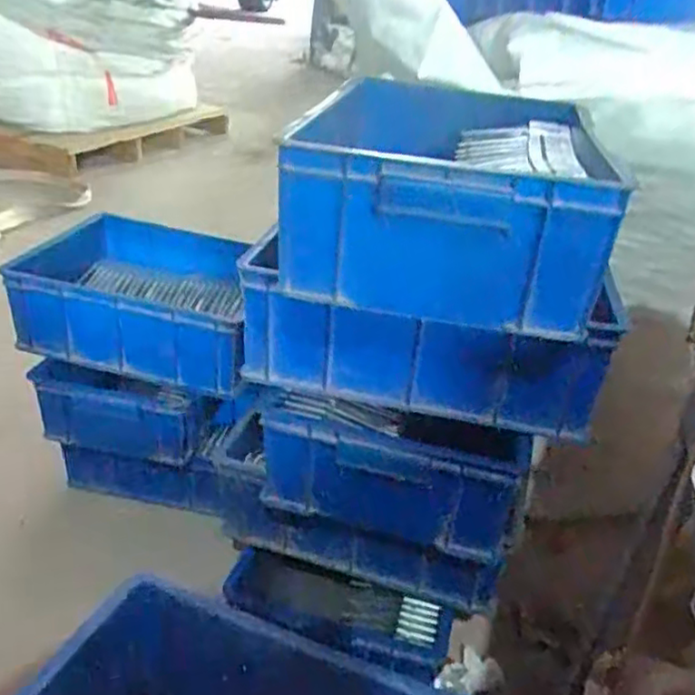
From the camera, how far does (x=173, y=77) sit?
2.496 metres

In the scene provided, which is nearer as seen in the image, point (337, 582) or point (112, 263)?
point (337, 582)

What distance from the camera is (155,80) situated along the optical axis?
7.872 feet

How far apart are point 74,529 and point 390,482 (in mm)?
732

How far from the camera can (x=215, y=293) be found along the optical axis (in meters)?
1.197

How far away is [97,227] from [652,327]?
901 millimetres

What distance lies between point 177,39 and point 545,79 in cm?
192.8

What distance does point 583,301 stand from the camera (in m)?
0.591

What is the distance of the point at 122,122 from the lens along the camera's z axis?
93.29 inches

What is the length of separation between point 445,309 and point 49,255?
0.769 metres

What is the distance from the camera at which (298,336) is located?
27.80 inches

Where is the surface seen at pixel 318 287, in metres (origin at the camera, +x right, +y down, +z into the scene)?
(-0.027, -0.057, 0.621)

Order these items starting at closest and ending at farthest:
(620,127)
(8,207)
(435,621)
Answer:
(435,621) → (620,127) → (8,207)

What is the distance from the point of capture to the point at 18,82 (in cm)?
204.1

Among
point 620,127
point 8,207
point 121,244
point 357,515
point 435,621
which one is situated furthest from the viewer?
point 8,207

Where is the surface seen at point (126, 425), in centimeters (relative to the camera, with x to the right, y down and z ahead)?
(-35.0, 12.3, 104.1)

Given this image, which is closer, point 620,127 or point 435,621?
point 435,621

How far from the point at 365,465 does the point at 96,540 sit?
2.315ft

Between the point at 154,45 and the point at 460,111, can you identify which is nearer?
the point at 460,111

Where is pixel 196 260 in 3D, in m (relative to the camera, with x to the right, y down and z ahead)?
(-0.268, -0.154, 1.166)

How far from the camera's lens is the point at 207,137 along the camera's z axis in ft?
8.629

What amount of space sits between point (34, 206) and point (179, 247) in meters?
1.048

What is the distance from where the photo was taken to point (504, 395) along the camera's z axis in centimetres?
69.2
